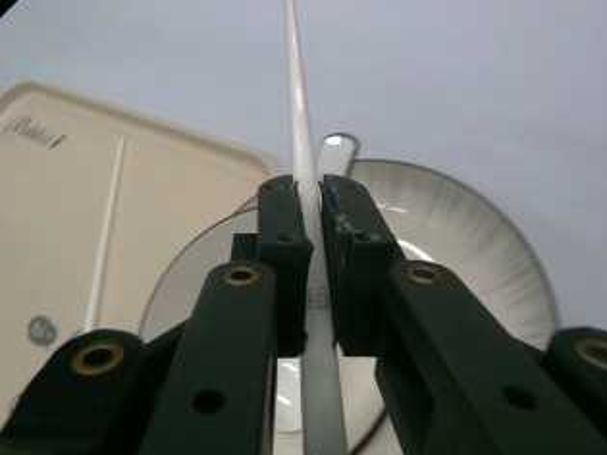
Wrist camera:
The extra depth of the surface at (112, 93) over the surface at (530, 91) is 151 millimeters.
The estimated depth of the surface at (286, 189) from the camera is 109 millimeters.
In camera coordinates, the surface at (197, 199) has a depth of 296 millimeters.
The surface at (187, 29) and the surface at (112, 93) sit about 98 millimeters from each other.
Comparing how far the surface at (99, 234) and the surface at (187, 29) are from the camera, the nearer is the surface at (99, 234).
